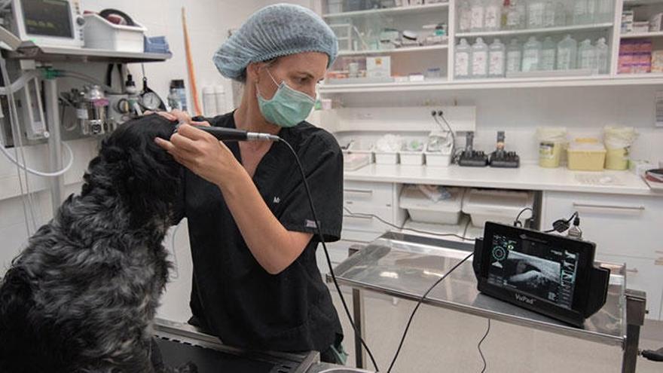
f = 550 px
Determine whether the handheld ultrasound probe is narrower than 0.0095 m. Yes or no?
no
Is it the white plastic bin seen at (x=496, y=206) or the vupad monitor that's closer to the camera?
Should be the vupad monitor.
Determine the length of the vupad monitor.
Maybe 0.3 m.
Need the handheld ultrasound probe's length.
About 0.2 m.
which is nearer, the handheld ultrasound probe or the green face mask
The handheld ultrasound probe, by the look of it.
